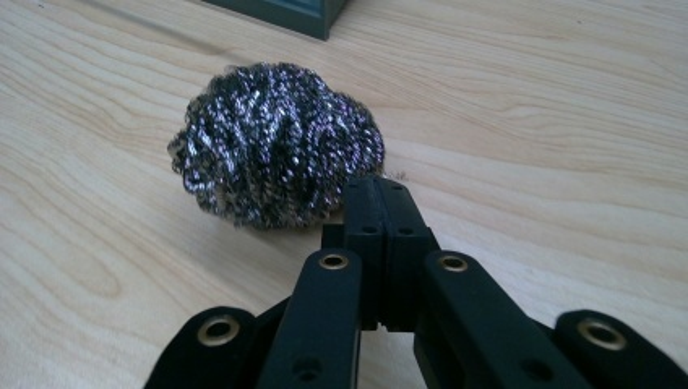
the round steel-wool scouring ball width: 58 mm.
